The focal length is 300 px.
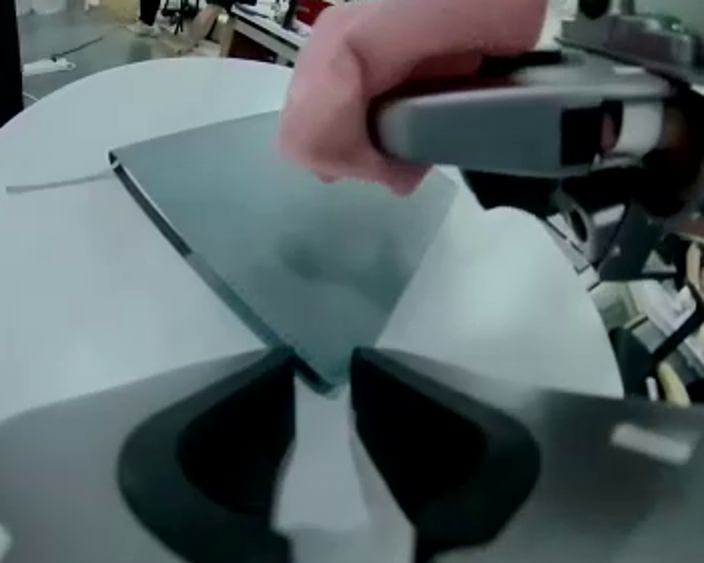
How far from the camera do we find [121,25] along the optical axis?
4.299 feet

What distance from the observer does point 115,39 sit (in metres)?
1.190

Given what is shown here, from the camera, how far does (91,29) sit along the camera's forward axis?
1.116 meters

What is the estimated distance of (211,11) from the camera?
1.236m

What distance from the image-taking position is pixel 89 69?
95.8 cm

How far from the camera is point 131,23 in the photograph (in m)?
1.374

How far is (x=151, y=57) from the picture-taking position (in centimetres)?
126.8

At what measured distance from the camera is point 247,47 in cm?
115.5
